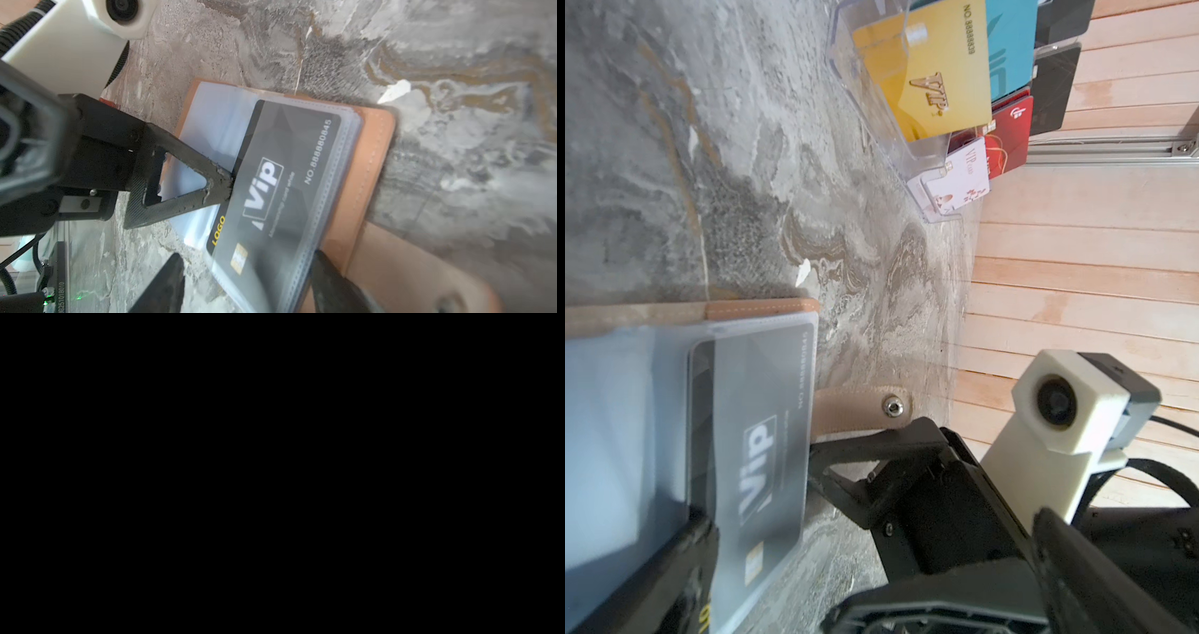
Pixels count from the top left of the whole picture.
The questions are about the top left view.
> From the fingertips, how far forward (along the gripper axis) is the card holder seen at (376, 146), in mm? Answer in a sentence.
Only counting the approach direction, the card holder seen at (376, 146) is forward of the fingertip plane by 19 mm.
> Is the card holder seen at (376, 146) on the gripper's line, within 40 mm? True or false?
False.
